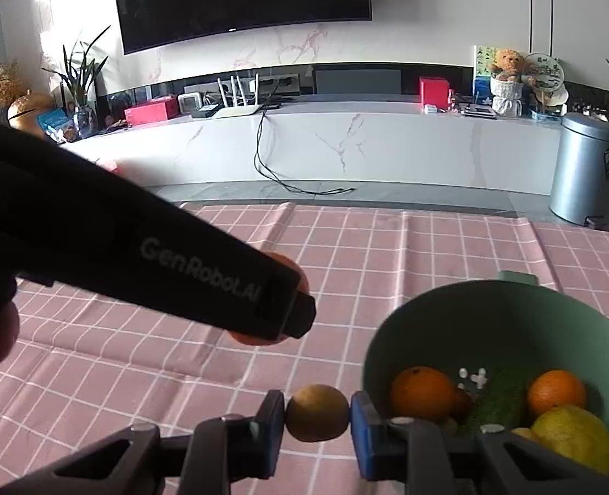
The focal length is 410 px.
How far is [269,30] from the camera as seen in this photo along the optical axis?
1705mm

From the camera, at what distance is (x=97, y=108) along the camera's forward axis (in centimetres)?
205.9

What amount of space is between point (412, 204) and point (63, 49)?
195.6 cm

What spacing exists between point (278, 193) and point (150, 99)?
98.7 cm

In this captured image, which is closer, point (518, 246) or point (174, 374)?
point (174, 374)

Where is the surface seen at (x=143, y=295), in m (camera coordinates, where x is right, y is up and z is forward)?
(-0.026, -0.007, 0.062)

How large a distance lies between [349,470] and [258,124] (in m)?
1.621

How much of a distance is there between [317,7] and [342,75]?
1.196 feet

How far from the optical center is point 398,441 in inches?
3.49

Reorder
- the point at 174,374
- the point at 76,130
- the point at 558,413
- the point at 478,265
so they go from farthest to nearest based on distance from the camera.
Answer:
1. the point at 76,130
2. the point at 478,265
3. the point at 174,374
4. the point at 558,413

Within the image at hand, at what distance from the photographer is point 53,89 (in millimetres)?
2013

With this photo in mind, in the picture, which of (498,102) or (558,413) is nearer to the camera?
(558,413)

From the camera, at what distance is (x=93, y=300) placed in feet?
1.455

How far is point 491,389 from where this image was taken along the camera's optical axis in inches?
9.73

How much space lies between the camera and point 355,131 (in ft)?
5.368

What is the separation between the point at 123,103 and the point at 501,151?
76.10 inches

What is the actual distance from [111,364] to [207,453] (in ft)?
1.066

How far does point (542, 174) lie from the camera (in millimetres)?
1514

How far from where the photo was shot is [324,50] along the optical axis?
5.636 feet

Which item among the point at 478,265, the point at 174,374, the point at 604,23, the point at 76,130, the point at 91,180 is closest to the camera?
the point at 91,180

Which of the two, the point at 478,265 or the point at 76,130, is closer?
the point at 478,265

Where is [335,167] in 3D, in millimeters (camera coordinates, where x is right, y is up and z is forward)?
(127, 343, 1729)

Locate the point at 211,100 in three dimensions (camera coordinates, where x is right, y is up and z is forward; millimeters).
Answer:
(-454, 732, 1911)
